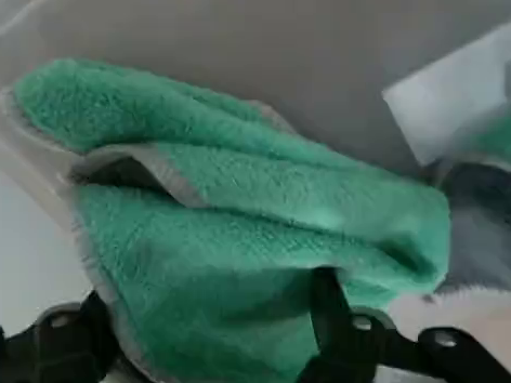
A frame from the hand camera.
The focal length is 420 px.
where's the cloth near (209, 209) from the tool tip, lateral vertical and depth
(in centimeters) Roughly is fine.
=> 0 cm left, 4 cm up, 4 cm back
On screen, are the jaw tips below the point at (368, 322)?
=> no
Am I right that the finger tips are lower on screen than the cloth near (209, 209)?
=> yes
